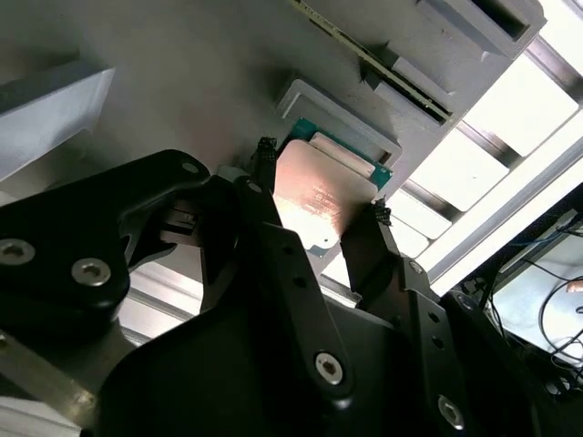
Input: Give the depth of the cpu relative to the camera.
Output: approx. 14.6 centimetres
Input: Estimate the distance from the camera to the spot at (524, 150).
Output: approx. 17.9 centimetres
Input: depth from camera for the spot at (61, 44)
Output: approx. 15.0 centimetres
